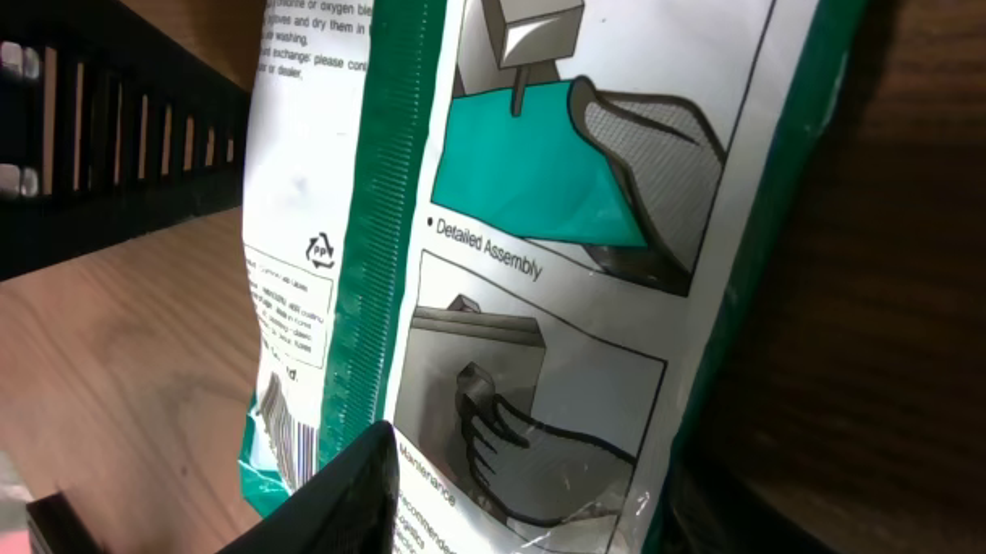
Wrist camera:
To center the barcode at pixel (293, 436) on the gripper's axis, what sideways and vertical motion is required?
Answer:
left 5.5 centimeters, down 2.0 centimeters
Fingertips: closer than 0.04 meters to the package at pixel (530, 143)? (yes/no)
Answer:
no
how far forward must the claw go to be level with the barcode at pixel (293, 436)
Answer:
2.9 centimeters
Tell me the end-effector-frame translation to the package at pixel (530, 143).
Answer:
right 0.3 centimeters, up 5.5 centimeters, forward 1.3 centimeters
